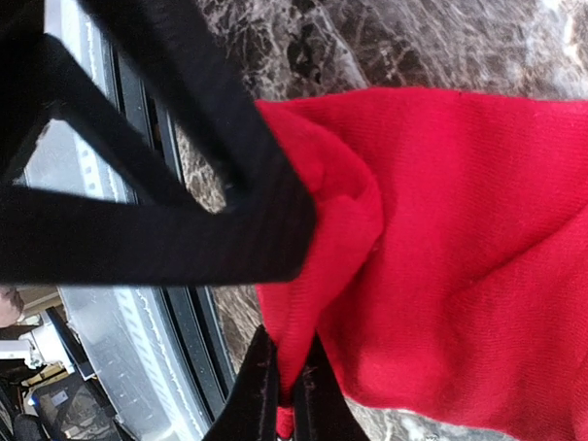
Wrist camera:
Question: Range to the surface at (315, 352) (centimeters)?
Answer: 6.4 centimeters

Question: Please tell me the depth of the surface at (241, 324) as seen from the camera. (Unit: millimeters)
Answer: 123 millimeters

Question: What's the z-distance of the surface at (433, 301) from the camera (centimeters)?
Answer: 6.6 centimeters

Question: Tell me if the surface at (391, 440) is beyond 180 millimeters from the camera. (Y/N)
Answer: N

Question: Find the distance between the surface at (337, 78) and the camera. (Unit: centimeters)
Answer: 7.0 centimeters

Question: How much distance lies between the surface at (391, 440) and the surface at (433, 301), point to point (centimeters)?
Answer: 6.2 centimeters

